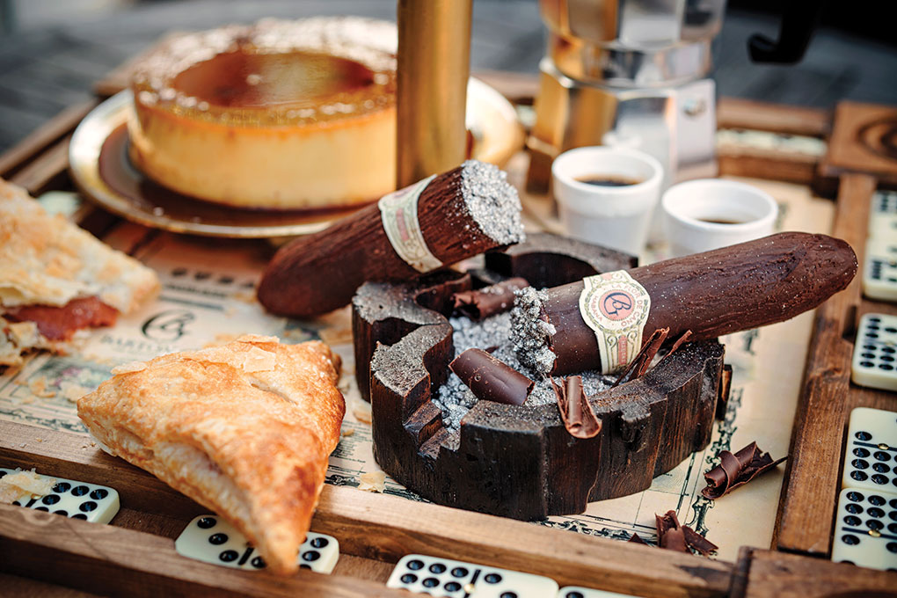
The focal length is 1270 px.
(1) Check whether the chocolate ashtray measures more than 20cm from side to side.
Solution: No
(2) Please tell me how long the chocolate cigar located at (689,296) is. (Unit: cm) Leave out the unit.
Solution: 13.1
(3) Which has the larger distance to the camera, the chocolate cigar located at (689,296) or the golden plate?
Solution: golden plate
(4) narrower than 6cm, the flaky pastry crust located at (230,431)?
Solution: No
